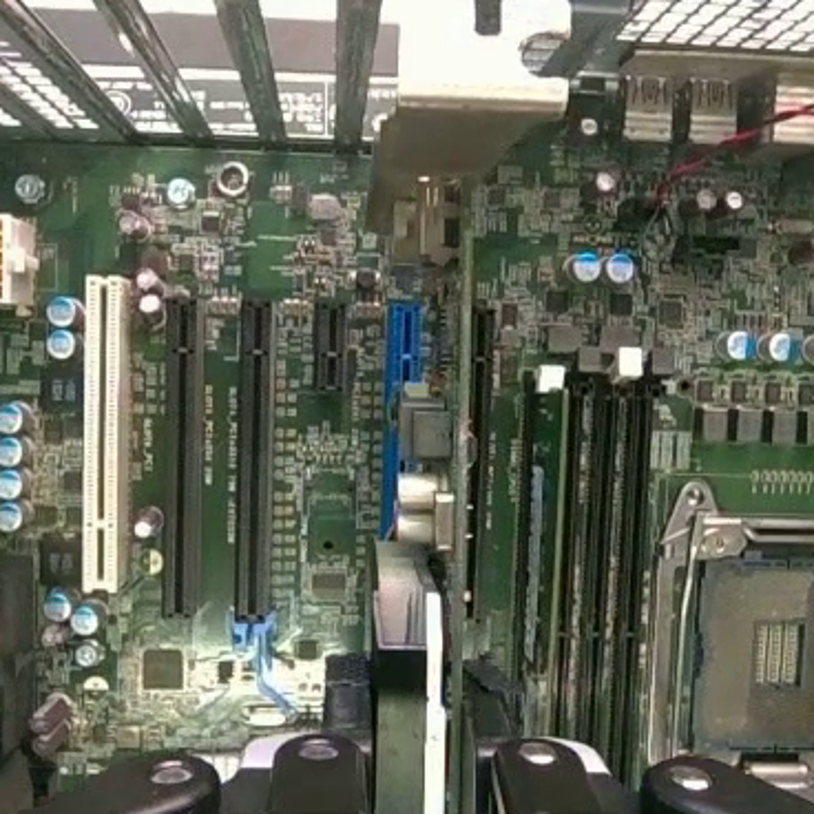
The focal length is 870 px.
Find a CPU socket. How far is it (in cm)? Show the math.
Location: (779, 624)
Opposite edges: (780, 759), (789, 518)
Apparent size = √((789 - 780)² + (759 - 518)²) = 241 px
Physical size ≈ 7.3 cm
Distance from the camera = focal length · physical size / apparent size = 870 · 7.3 / 241 = 26.4 cm
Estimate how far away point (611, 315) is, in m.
0.25
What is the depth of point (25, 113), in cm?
21.5
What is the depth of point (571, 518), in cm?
25.3
